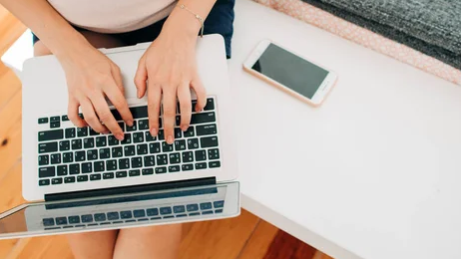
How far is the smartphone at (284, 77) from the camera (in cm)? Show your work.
Edges: (250, 52), (330, 92)
Physical size across the line of sight ~ 17.8 cm
Apparent size = sqrt((330 - 250)**2 + (92 - 52)**2) = 89 px
Focal length ~ 420 px
Distance = focal length * physical size / apparent size = 420 * 17.8 / 89 = 84.0 cm
